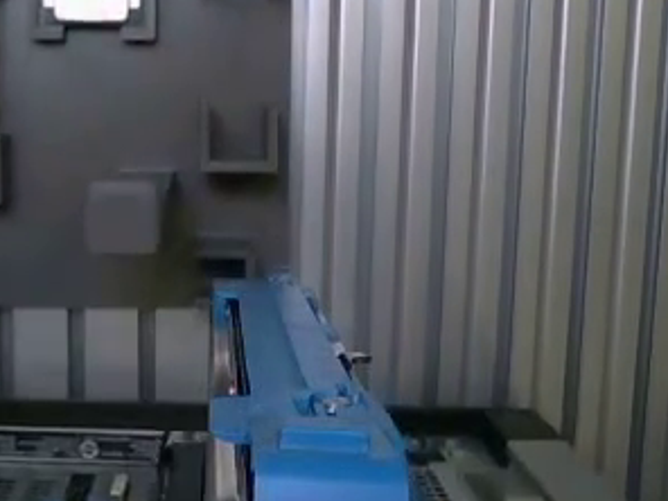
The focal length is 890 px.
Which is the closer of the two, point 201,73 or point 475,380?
point 201,73

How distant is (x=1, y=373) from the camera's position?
472mm

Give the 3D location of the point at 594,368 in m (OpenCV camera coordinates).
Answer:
(0.143, 0.065, 0.520)

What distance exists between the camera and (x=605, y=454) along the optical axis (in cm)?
53.1

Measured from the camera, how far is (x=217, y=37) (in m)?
0.450

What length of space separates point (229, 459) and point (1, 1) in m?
0.380

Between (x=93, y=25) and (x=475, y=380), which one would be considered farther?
(x=475, y=380)

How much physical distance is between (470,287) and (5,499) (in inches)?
10.51

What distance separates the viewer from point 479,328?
506 millimetres

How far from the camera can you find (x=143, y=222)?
330 mm

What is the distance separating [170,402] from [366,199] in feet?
0.508

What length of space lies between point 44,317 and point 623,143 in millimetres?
330

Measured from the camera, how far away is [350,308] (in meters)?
0.493

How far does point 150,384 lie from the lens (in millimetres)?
485

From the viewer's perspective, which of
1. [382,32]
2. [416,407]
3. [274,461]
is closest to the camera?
[274,461]

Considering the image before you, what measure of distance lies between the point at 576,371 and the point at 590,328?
1.00 inches

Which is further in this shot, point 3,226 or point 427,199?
point 427,199

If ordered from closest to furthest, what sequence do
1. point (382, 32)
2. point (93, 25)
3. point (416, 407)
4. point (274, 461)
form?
point (274, 461), point (93, 25), point (382, 32), point (416, 407)

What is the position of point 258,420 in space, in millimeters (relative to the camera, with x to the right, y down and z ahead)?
(-11, 23, 123)

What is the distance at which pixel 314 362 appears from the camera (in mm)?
152

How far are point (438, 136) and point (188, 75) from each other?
0.457 feet

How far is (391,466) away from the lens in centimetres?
10.9

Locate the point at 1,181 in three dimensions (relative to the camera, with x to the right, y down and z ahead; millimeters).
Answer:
(-170, -35, 434)
